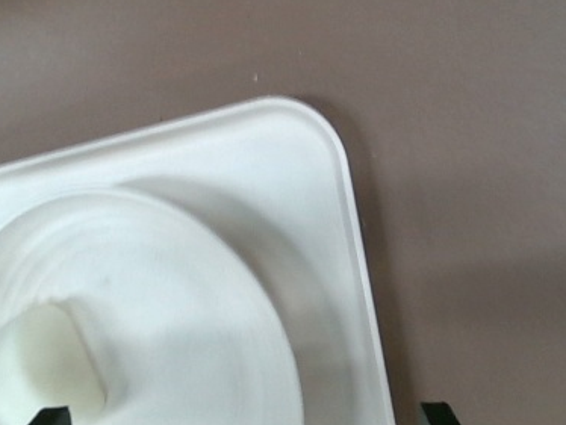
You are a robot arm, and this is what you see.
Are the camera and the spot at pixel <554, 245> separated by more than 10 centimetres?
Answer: Yes
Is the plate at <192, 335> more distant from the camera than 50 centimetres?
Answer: No
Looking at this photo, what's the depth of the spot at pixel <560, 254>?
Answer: ~23.2 centimetres
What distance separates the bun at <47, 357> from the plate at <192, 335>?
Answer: ~8.7 centimetres
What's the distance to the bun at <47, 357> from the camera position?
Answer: ~31.1 centimetres
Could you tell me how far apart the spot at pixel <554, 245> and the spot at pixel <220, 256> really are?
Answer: ~14.6 centimetres
